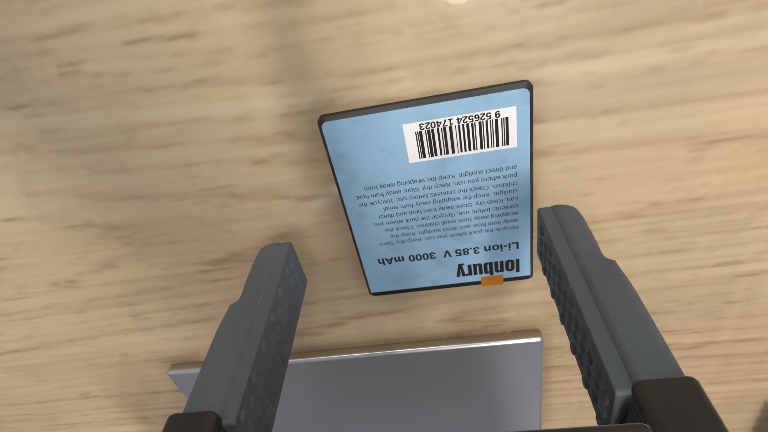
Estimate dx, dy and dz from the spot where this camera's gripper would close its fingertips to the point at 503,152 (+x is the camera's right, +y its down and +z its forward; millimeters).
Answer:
(27, -28, 4)

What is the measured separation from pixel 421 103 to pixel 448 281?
0.071 metres

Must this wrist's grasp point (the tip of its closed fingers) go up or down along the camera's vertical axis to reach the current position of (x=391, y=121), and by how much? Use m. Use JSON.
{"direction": "up", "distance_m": 0.036}

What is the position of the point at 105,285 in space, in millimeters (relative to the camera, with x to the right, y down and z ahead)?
(-113, 28, 181)

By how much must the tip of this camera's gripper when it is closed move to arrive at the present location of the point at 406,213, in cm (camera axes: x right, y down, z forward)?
(-0.1, -1.0, 1.9)

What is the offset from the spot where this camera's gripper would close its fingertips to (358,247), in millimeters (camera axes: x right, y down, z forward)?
(-18, 2, 29)

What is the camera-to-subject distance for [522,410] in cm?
21.3

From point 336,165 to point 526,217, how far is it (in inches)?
2.55

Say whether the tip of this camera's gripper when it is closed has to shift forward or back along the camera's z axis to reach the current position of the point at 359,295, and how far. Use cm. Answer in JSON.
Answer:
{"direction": "forward", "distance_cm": 4.9}

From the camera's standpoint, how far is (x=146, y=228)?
0.532ft

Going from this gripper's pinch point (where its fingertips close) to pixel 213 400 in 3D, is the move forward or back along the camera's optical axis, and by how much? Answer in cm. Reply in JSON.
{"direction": "back", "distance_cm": 4.0}

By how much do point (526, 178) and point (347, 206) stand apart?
2.28 inches

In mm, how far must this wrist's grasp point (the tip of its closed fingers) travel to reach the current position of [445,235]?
27

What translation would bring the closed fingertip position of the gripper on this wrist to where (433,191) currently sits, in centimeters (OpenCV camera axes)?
(0.7, -1.7, 1.3)

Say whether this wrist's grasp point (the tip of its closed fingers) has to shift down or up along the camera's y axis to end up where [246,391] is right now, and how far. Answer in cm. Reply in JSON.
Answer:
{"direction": "down", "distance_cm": 2.7}

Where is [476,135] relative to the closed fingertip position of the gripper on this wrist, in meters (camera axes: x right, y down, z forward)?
(0.018, -0.033, 0.001)

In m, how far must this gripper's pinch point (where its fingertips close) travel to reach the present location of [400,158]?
0.028

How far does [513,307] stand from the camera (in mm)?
180

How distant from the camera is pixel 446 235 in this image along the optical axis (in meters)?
0.154

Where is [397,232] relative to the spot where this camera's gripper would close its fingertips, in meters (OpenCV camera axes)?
(-0.004, -0.003, 0.024)
